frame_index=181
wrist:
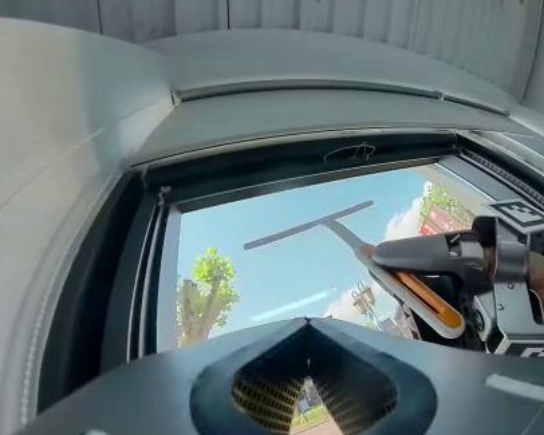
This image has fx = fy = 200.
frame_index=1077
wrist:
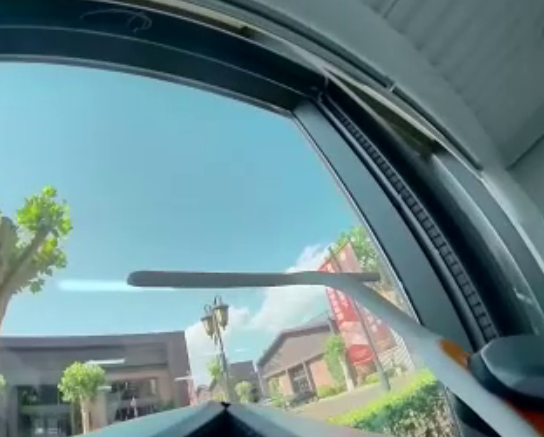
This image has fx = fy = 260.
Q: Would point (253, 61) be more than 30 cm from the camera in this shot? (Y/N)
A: Y
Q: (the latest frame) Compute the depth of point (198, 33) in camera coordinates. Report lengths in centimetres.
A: 41.2 cm
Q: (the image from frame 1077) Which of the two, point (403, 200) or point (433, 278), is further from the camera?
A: Point (403, 200)
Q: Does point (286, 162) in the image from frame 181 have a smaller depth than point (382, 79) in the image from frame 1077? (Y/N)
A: Y
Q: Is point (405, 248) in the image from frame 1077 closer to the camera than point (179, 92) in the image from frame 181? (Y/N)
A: Y
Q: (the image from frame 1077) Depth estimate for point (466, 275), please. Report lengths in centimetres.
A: 29.3 cm
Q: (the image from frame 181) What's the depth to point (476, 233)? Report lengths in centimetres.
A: 12.5 cm
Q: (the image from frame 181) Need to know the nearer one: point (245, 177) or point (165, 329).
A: Point (165, 329)
